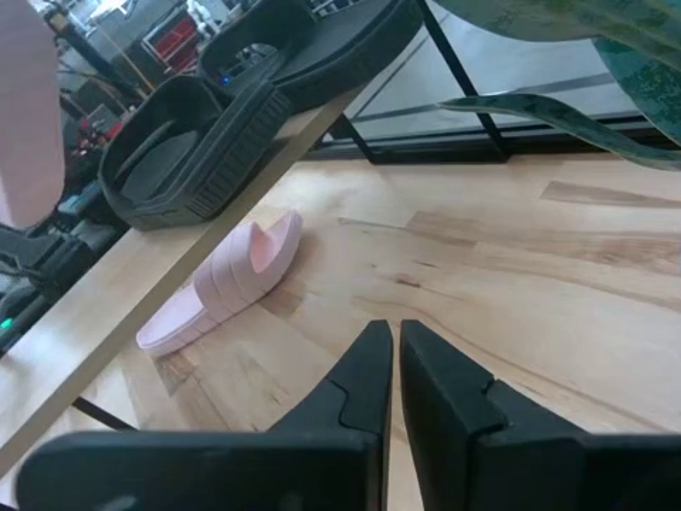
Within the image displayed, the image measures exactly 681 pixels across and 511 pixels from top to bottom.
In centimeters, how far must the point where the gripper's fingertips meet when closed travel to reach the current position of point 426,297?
24.4

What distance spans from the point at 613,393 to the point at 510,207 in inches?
6.85

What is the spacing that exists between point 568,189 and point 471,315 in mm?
121

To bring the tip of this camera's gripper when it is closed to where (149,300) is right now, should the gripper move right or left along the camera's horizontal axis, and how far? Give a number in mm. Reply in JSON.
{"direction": "left", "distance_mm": 124}

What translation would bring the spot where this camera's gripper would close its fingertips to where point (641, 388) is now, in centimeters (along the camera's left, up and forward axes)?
(-12.9, -4.3, 10.2)

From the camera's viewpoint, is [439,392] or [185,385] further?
[185,385]

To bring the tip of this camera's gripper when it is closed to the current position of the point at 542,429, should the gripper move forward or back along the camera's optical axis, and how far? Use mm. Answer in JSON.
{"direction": "back", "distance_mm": 52}

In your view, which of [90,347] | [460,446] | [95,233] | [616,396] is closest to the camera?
[460,446]

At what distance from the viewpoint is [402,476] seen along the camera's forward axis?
256 mm

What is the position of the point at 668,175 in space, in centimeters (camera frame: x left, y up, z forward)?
(-20.8, 5.1, 28.4)

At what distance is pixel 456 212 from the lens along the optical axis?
39.7cm

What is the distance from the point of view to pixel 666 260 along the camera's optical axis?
0.811 feet

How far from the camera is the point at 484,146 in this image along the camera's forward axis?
0.418 m

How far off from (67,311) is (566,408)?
36.2cm

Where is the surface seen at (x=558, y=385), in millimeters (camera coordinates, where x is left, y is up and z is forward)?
(-114, -68, 237)

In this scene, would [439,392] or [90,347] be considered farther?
[90,347]

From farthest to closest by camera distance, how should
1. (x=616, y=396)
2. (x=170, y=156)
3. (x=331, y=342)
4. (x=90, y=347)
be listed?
(x=331, y=342) > (x=170, y=156) > (x=90, y=347) > (x=616, y=396)

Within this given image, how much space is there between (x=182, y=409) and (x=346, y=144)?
0.393 metres

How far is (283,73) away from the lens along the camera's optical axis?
31.1 centimetres

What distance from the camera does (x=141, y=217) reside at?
0.334m

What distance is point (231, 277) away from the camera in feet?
1.631

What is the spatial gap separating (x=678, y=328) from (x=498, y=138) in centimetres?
23.2

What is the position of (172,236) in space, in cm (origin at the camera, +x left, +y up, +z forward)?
(11.5, 1.3, 31.7)

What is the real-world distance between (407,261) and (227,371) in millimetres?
209

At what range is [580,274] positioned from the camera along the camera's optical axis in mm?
275

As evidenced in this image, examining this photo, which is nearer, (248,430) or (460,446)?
(460,446)

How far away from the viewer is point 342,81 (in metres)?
0.277
